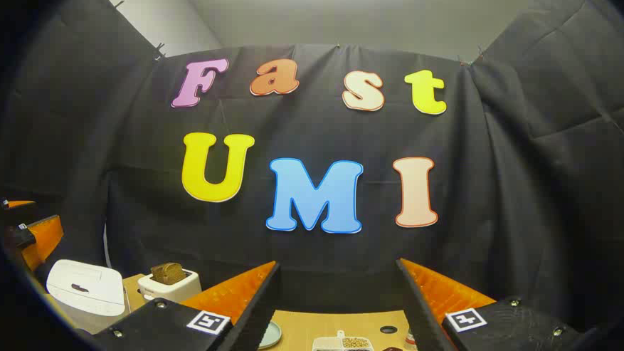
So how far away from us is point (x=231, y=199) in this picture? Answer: 32.5in.
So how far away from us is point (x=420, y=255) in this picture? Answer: 28.9in.
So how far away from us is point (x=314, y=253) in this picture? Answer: 30.3in.
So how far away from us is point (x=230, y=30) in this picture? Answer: 79.9in.
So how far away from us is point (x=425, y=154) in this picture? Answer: 32.5in.
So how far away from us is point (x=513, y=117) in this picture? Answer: 23.9in.
